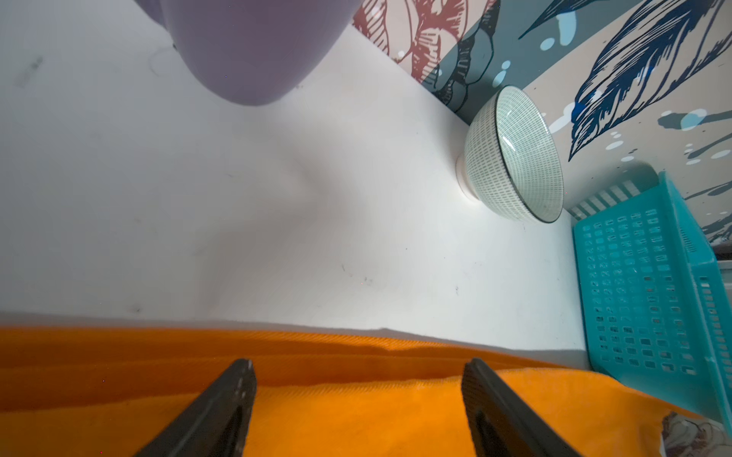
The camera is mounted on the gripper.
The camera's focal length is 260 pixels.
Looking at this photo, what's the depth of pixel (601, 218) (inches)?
13.8 in, roughly.
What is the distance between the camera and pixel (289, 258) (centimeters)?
Approximately 14.1 cm.
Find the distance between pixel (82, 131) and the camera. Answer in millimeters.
105 mm, roughly.
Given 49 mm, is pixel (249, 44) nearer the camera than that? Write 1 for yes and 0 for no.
0
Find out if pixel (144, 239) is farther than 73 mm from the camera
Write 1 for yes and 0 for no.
1
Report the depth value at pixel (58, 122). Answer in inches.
4.0 in or so.
